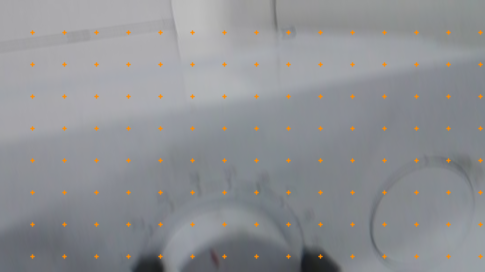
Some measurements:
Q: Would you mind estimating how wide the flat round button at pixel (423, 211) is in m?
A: 0.036 m
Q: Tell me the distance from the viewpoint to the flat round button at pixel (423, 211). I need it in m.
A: 0.137 m
